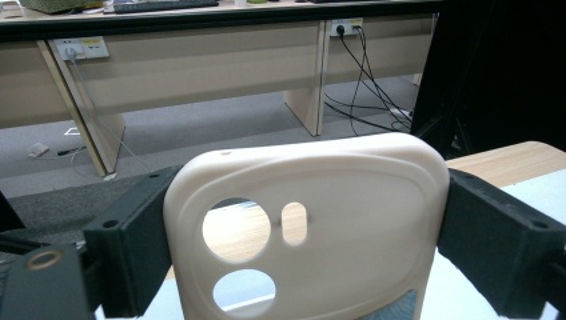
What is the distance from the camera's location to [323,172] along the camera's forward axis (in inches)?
3.10

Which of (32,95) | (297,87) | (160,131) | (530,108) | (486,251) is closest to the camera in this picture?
(486,251)

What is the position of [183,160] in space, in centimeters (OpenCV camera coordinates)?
(-56.0, 0.1, 163.9)

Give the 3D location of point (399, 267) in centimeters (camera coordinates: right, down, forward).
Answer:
(3.8, 3.4, 9.2)

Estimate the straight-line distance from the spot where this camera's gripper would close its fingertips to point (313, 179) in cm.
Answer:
3.5

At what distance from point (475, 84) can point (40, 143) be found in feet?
7.931

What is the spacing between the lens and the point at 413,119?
4.600 ft

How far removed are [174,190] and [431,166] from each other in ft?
0.236

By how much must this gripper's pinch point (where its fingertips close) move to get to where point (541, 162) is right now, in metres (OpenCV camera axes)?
(0.439, -0.005, 0.384)

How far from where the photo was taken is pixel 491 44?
1130 mm

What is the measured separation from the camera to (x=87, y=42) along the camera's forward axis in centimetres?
117.8

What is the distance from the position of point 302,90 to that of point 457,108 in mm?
871

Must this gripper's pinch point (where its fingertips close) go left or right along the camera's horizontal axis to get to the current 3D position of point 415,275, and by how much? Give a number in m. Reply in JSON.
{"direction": "right", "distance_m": 0.034}

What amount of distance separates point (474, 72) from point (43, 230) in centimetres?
194.3

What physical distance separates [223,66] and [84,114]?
68.7 centimetres

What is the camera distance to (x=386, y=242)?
0.089 m

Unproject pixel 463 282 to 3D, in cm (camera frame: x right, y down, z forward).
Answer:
(19.0, 12.7, 30.0)

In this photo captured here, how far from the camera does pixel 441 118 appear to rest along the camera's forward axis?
1.367 metres

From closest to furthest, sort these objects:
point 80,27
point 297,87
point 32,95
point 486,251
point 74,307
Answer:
1. point 74,307
2. point 486,251
3. point 80,27
4. point 32,95
5. point 297,87

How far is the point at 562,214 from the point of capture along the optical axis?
0.375 metres

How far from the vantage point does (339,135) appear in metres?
1.797

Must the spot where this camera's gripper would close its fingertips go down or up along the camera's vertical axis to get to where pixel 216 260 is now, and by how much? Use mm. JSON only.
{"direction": "down", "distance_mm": 22}

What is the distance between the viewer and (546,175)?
0.438 metres

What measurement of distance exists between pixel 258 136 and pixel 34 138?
4.724ft

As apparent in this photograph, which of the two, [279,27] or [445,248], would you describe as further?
[279,27]

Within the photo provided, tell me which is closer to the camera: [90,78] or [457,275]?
[457,275]

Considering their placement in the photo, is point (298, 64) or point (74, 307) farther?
point (298, 64)
